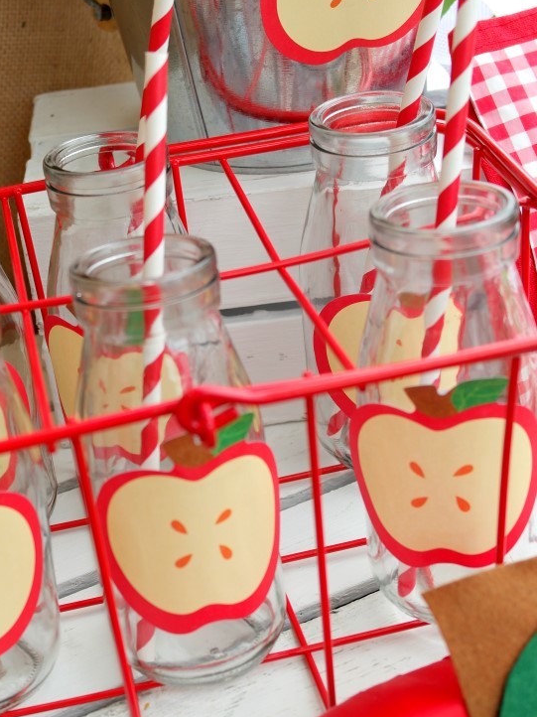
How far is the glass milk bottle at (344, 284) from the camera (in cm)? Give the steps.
Edge pixels: (373, 91), (349, 466)
Physical span ≈ 14.0 cm
Span in the image = √((373 − 349)² + (466 − 91)²) = 376 px
Focal length ≈ 1280 px
Distance from the camera = focal length × physical span / span in the image = 1280 × 14.0 / 376 = 47.7 cm
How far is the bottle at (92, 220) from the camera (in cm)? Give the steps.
Edge pixels: (68, 140), (72, 418)
Physical span ≈ 10.3 cm
Span in the image = √((72 − 68)² + (418 − 140)²) = 278 px
Distance from the camera = focal length × physical span / span in the image = 1280 × 10.3 / 278 = 47.4 cm
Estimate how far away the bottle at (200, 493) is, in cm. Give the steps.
Edge pixels: (132, 239), (223, 683)
Physical span ≈ 14.1 cm
Span in the image = √((223 − 132)² + (683 − 239)²) = 453 px
Distance from the camera = focal length × physical span / span in the image = 1280 × 14.1 / 453 = 39.8 cm
